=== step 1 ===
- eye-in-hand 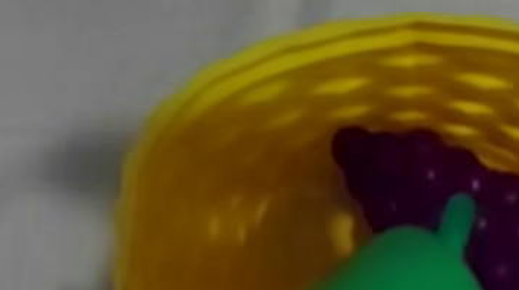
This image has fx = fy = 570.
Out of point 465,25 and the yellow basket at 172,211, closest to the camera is point 465,25.
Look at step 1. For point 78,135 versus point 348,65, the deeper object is point 78,135.
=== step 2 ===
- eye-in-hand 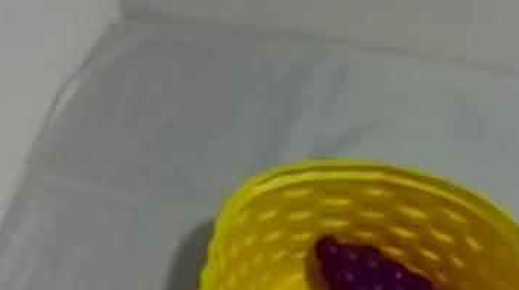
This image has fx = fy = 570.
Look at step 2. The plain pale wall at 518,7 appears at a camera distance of 20 in.
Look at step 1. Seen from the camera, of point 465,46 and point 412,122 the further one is point 412,122.
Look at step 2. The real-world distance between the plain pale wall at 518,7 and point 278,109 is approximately 10 in.
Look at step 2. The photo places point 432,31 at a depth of 22 in.
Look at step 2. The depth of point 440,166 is 19 in.
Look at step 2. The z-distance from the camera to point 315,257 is 16 in.
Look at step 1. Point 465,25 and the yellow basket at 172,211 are 5 in apart.
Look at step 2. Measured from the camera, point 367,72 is 22 in away.
